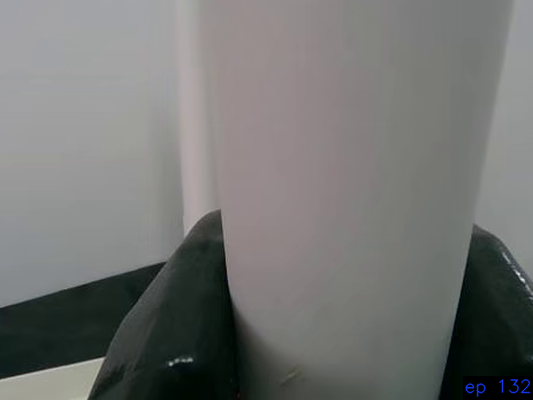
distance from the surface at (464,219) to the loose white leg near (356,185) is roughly 16 millimetres
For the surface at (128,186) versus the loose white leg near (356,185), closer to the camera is the loose white leg near (356,185).
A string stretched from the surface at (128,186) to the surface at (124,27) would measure 147 millimetres.
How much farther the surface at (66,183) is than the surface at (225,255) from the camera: 372 millimetres.
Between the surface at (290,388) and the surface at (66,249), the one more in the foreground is the surface at (290,388).
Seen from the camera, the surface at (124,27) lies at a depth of 415 millimetres.
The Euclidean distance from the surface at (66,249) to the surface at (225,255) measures 434 millimetres.
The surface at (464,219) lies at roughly 57 millimetres from the camera.
